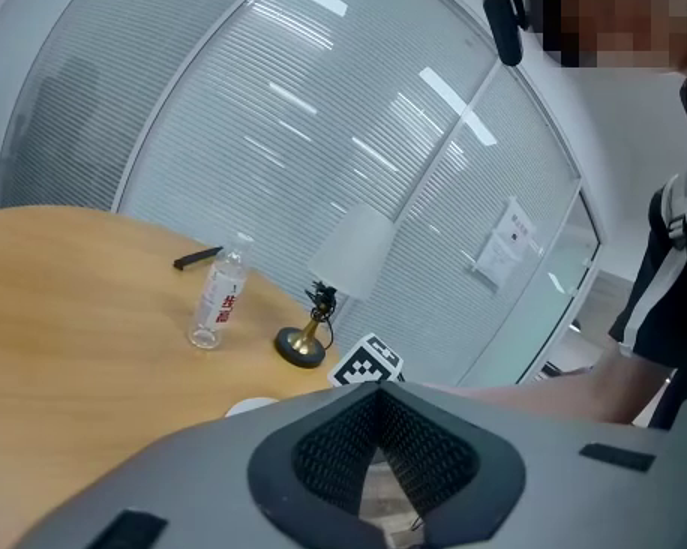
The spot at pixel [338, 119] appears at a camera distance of 78.2 centimeters.
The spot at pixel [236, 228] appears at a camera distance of 84.9 centimeters.
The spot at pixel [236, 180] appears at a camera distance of 79.6 centimeters.
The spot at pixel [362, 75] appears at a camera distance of 73.2 centimeters.
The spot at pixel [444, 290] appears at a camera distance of 112.0 centimeters.
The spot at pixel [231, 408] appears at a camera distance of 31.1 centimeters.
